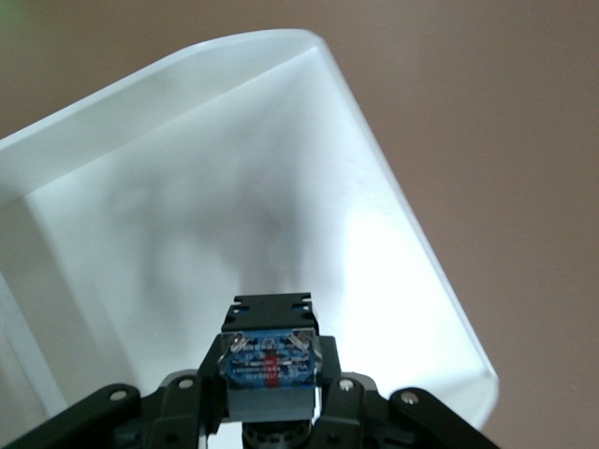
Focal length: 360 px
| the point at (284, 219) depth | 0.252m |
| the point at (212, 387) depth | 0.124m |
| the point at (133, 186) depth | 0.256m |
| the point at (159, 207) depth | 0.255m |
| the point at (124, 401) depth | 0.106m |
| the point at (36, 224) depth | 0.258m |
